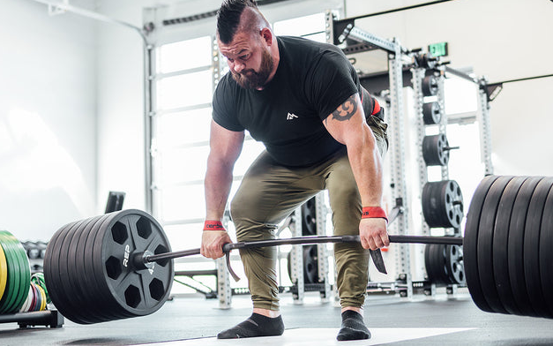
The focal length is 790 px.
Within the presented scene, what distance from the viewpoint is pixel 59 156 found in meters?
10.9

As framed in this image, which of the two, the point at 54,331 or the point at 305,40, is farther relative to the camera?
the point at 54,331

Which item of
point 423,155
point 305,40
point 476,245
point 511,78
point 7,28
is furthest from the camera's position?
point 7,28

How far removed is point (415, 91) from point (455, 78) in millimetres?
2736

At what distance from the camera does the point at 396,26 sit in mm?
8941

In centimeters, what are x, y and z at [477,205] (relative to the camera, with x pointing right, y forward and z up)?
(52, 204, -8)

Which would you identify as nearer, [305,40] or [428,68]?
[305,40]

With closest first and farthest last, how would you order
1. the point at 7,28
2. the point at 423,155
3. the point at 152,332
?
1. the point at 152,332
2. the point at 423,155
3. the point at 7,28

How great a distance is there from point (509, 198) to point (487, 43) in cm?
673

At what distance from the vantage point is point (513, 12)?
8.26 meters

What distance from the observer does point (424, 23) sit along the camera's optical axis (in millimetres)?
8812

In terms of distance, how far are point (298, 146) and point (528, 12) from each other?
638 centimetres

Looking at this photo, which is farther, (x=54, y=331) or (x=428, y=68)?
(x=428, y=68)

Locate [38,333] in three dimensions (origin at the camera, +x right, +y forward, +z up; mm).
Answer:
(-1035, 3484, -695)

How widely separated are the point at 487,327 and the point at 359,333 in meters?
0.61

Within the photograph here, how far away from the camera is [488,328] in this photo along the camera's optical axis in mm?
2593

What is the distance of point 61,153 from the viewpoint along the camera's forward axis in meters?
10.9

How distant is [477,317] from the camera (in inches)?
129

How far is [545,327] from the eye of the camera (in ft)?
8.31

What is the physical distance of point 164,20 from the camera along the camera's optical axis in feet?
36.3

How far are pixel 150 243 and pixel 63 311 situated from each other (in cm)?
40

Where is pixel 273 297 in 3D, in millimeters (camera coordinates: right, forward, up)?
(-8, 2603, -405)

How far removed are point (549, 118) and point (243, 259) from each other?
20.1 ft
